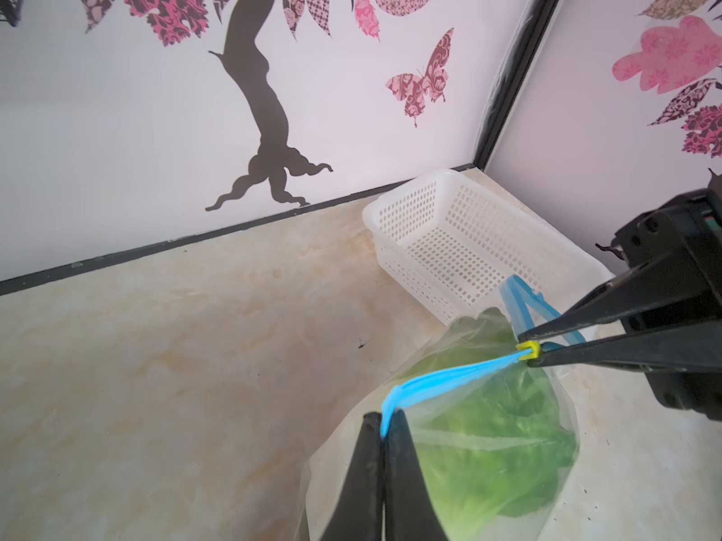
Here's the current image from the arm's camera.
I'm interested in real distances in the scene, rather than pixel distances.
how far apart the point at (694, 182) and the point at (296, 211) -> ~76.5 cm
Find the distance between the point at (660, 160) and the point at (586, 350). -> ~66.5 cm
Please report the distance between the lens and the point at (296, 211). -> ~64.0 cm
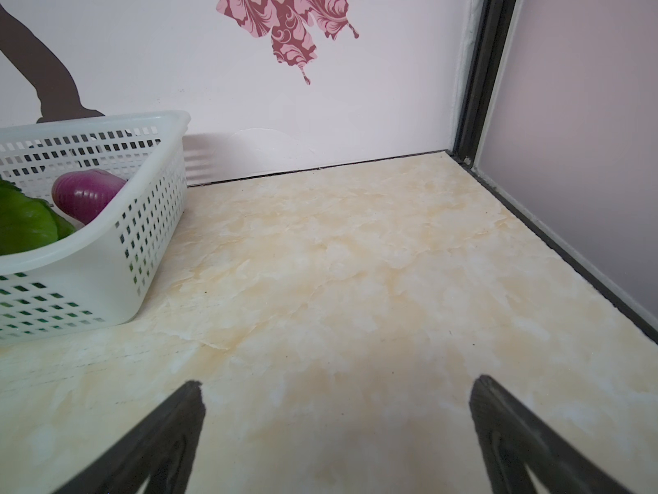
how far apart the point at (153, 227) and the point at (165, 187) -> ~4.7 cm
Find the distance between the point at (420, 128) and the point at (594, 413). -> ~41.7 cm
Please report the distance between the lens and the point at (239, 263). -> ~29.2 cm
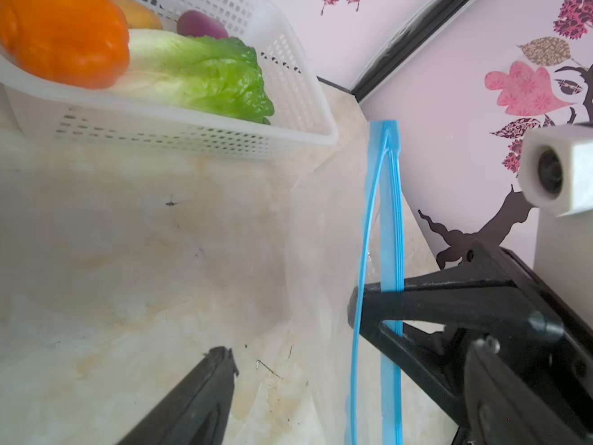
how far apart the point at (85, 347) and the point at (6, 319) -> ~4.8 cm
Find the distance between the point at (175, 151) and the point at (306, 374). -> ~28.4 cm
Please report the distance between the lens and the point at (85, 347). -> ~25.9 cm
